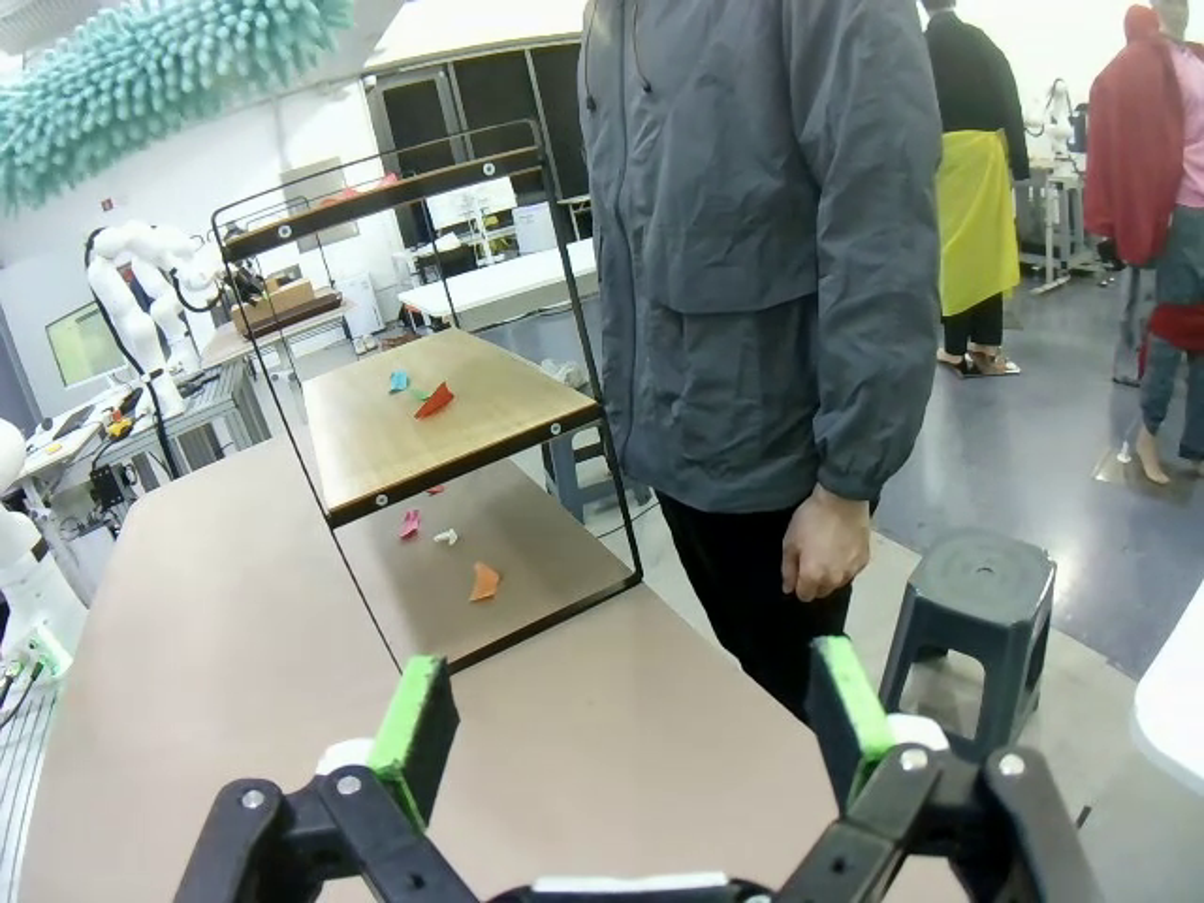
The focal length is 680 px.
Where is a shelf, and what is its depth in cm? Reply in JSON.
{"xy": [473, 424], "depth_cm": 49.5}
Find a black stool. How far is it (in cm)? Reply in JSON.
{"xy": [969, 586], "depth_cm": 104.9}
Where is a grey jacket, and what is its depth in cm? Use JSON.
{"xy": [772, 283], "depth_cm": 53.9}
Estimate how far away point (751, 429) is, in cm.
60.9
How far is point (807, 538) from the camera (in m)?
0.53
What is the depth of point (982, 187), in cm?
219.9
